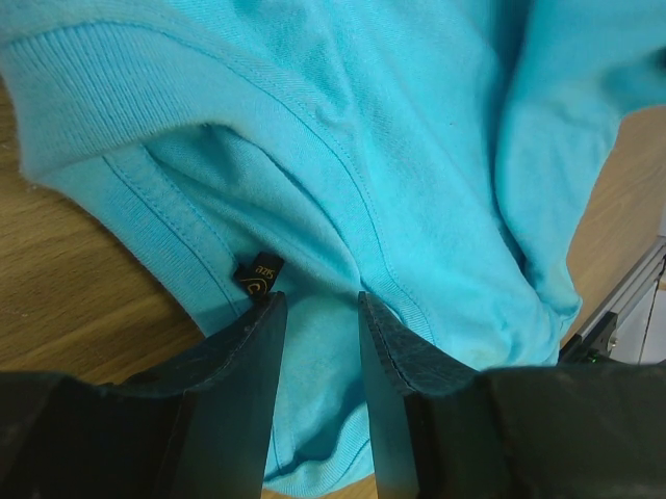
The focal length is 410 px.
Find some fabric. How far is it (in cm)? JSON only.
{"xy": [410, 150], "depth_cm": 16.5}
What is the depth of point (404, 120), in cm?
15.8
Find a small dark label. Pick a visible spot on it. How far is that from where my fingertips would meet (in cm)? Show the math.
Where the fingertips would meet: pixel (319, 299), depth ≈ 14.9 cm
Small dark label: pixel (257, 278), depth ≈ 13.1 cm
Ahead = object depth - fingertip depth = 13.1 - 14.9 = -1.8 cm
Right of the fingertips ≈ -1.9 cm
Down from the fingertips ≈ -0.9 cm
Straight-line distance = √(ahead² + right² + down²) = √((-1.8)² + (-1.9)² + (-0.9)²) = 2.8 cm
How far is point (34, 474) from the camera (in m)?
0.034
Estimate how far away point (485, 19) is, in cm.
18.2
